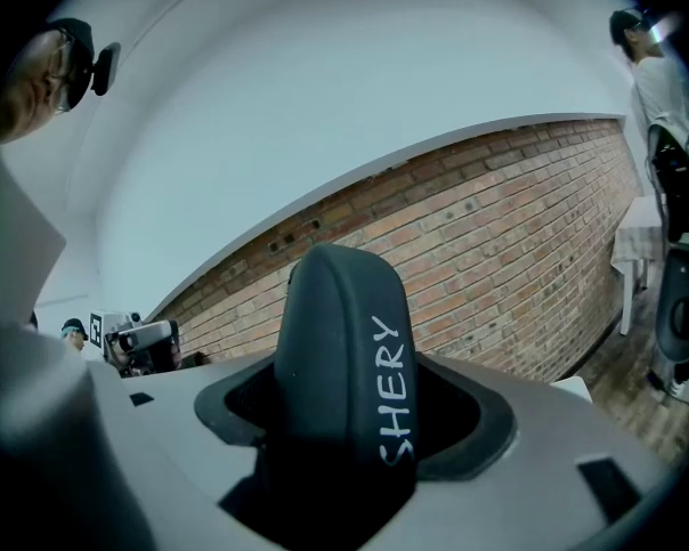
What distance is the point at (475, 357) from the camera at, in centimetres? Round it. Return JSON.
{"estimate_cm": 57}
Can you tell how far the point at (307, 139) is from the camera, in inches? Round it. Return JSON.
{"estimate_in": 17}
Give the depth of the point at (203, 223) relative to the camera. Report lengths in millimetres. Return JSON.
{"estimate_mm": 536}
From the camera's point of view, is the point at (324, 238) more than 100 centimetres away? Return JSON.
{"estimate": false}
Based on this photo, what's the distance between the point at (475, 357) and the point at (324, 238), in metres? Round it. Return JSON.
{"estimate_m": 0.77}
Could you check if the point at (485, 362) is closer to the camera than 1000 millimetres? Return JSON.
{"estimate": true}
